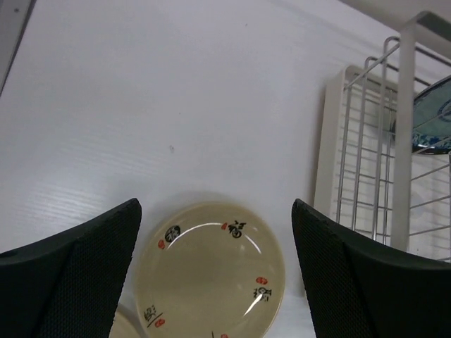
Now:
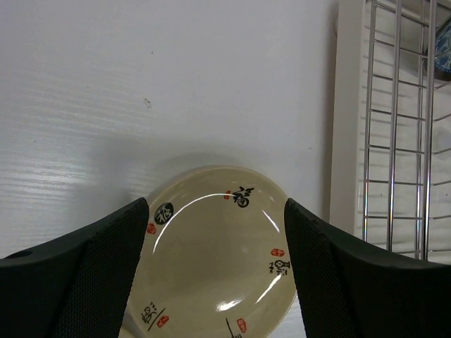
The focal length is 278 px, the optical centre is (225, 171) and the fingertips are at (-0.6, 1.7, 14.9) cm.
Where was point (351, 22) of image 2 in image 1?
[332, 100]
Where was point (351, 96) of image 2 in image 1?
[329, 157]
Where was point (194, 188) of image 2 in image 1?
[198, 217]
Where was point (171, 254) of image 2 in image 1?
[174, 267]
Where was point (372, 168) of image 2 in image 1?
[343, 217]
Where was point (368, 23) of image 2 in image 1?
[345, 101]
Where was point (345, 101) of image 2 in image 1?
[324, 160]
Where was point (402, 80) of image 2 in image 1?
[373, 148]
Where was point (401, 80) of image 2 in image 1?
[371, 148]
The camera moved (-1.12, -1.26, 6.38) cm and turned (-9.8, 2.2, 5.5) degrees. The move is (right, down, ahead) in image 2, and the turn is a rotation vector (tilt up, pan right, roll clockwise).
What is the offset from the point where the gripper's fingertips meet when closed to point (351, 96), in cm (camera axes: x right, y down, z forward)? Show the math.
In image 1: (329, 157)
Lens distortion: small
Without the rotation = (329, 157) rotated by (9.8, -2.2, -5.5) degrees = (315, 99)
Disparity in x = 315 − 351 = -36 px
Pixels from centre = 315 − 225 = 90 px
Depth = (focal length × move right − pixels from centre × move ahead) ÷ disparity = (278 × (-1.12) − 90 × 6.38) ÷ (-36) = (-311.36 − 574.2) ÷ (-36) = -885.56 ÷ (-36) = 24.6 cm
Right of the camera = (x − centre x) × depth ÷ focal length = (351 − 225) × 24.6 ÷ 278 = 11.1 cm
Down from the camera = (y − centre y) × depth ÷ focal length = (96 − 171) × 24.6 ÷ 278 = -6.6 cm
Offset = (right, down, depth) − fingertips = (11.1, -6.6, 24.6) − (-0.6, 1.7, 14.9) = (11.7, -8.3, 9.7) cm
Between the fingers? no
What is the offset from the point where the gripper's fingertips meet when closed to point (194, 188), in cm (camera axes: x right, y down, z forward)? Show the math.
In image 1: (198, 217)
Lens distortion: small
Without the rotation = (198, 217) rotated by (9.8, -2.2, -5.5) degrees = (190, 172)
Disparity in y = 172 − 188 = -16 px
Pixels from centre = 172 − 171 = 1 px
Depth = (focal length × move down − pixels from centre × move ahead) ÷ disparity = (278 × (-1.26) − 1 × 6.38) ÷ (-16) = (-350.28 − 6.38) ÷ (-16) = -356.66 ÷ (-16) = 22.3 cm
Right of the camera = (x − centre x) × depth ÷ focal length = (194 − 225) × 22.3 ÷ 278 = -2.5 cm
Down from the camera = (y − centre y) × depth ÷ focal length = (188 − 171) × 22.3 ÷ 278 = 1.4 cm
Offset = (right, down, depth) − fingertips = (-2.5, 1.4, 22.3) − (-0.6, 1.7, 14.9) = (-1.9, -0.3, 7.4) cm
Between the fingers? no
